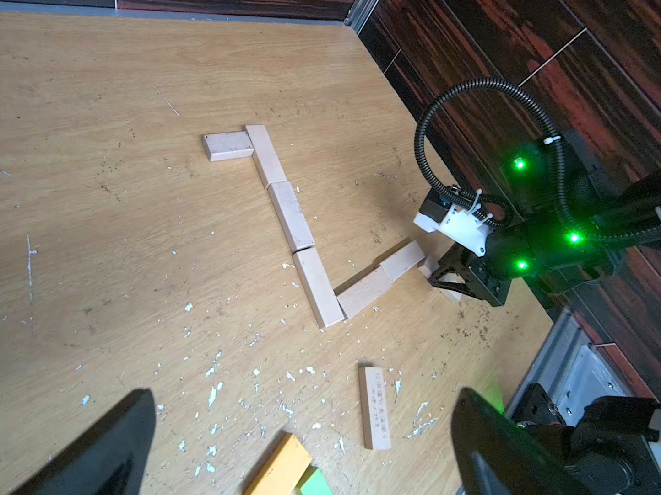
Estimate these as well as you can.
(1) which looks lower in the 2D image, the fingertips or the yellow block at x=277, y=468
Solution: The yellow block at x=277, y=468
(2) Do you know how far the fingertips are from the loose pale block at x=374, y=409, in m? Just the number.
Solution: 0.29
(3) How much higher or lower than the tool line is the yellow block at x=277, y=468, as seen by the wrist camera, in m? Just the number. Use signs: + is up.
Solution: -0.21
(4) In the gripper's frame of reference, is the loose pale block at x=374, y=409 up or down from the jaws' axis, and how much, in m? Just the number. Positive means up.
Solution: -0.22
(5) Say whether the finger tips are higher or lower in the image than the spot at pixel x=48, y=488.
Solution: Higher
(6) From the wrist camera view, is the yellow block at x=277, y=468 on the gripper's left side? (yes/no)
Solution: Yes
